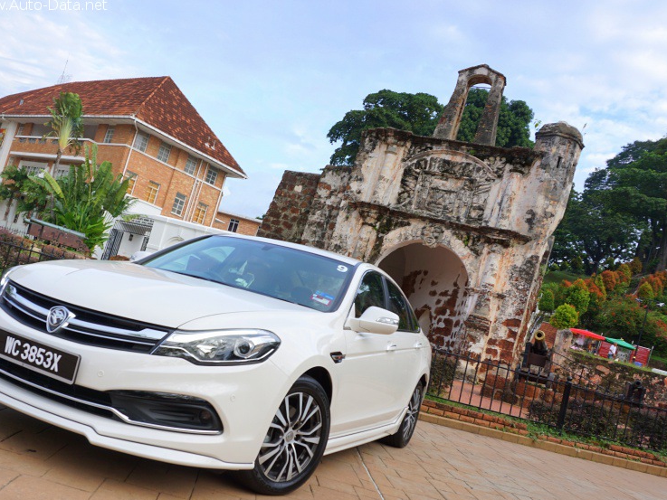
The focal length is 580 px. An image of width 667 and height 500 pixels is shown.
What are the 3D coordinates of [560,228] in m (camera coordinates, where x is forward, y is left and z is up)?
(62.04, -24.07, 2.31)

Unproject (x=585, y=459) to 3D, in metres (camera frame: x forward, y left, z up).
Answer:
(9.26, -3.97, -3.32)

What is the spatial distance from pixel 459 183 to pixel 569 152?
2.74 meters

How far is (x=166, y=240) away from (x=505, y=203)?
1734 centimetres

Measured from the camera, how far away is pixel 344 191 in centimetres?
1586

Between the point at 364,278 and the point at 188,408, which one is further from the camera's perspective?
the point at 364,278

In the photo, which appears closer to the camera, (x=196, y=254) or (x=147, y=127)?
(x=196, y=254)

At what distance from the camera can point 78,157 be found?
1303 inches

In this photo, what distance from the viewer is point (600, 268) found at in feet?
197

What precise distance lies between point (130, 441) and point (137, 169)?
101 ft

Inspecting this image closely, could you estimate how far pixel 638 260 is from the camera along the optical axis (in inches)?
2271

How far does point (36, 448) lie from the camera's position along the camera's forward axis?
10.6 ft

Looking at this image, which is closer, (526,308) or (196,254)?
(196,254)

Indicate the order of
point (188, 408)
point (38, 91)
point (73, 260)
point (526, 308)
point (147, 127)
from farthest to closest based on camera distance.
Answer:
point (38, 91) > point (147, 127) > point (526, 308) > point (73, 260) > point (188, 408)

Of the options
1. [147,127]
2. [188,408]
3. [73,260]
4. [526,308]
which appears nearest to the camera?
[188,408]

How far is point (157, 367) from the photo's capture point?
2.82m

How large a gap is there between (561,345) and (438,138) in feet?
41.5

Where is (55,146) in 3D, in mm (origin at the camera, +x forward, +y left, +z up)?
(34958, 16981, 6360)

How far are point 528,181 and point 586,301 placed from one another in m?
23.6

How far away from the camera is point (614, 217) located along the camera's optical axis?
5608cm

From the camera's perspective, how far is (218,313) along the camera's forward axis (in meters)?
3.06

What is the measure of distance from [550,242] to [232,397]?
1381 cm

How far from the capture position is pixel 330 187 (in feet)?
53.9
